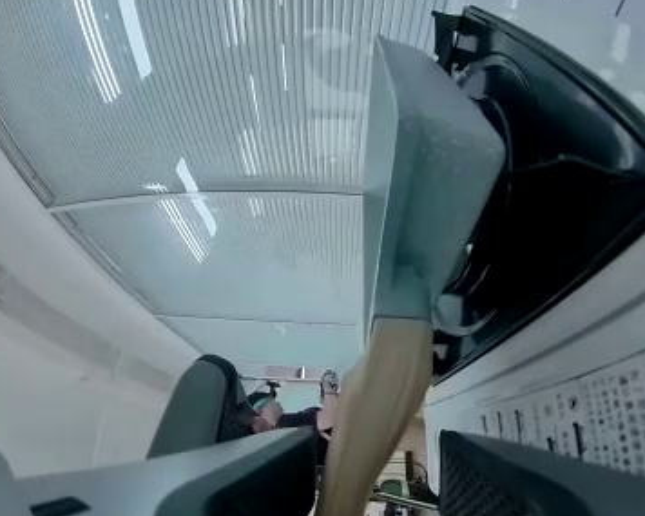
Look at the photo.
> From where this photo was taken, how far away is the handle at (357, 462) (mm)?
approx. 69 mm
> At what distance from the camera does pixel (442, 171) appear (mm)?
approx. 71 mm
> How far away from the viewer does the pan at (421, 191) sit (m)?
approx. 0.076 m
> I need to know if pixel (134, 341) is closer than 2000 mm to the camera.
no
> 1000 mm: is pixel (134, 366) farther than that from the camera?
yes
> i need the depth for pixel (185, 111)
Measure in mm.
approx. 779 mm
